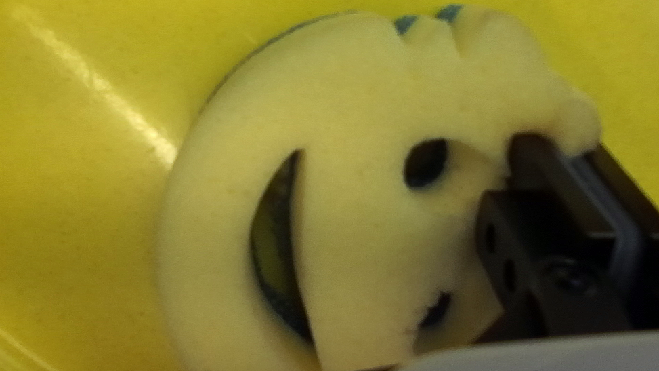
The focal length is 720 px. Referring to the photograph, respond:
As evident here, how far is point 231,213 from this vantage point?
0.16 metres

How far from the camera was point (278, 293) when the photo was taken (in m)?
0.18

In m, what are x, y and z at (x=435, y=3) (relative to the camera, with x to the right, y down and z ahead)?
(0.025, -0.044, 0.178)

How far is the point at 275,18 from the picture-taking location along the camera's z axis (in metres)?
0.18

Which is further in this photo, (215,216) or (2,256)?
(2,256)

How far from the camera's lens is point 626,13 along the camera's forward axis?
0.584 ft

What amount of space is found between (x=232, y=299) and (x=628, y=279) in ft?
0.28

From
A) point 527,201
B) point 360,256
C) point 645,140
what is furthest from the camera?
point 645,140

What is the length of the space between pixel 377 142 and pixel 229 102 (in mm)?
34

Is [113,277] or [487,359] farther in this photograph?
[113,277]

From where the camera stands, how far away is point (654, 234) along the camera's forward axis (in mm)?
122

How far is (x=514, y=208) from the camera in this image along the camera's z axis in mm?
142

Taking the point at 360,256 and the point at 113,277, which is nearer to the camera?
the point at 360,256

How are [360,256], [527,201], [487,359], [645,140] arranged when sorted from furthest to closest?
1. [645,140]
2. [360,256]
3. [527,201]
4. [487,359]

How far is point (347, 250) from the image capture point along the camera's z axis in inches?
6.43

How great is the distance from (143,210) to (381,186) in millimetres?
69

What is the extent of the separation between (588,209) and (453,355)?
0.06 m

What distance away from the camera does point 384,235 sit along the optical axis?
0.533ft

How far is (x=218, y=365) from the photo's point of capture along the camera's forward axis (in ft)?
0.56

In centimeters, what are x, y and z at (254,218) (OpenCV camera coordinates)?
(-1.8, 0.8, 16.6)

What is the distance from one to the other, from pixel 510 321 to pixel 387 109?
2.31 inches

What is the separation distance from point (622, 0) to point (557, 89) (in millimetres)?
39

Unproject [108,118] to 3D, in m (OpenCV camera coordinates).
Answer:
(-0.058, -0.018, 0.185)
